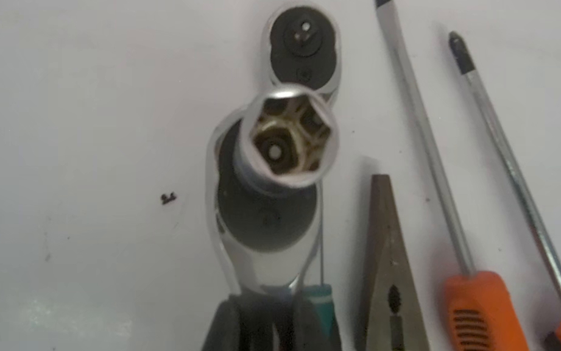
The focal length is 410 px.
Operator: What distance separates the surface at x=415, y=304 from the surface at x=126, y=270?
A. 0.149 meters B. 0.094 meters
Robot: B
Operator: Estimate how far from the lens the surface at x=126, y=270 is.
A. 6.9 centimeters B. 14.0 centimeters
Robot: B
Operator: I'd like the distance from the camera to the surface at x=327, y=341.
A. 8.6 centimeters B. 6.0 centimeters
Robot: A
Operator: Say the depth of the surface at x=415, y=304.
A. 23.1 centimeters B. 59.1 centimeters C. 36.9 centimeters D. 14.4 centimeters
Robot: D
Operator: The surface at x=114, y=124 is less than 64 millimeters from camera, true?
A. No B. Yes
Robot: A
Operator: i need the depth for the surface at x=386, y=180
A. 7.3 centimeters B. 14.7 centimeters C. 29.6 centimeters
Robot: B
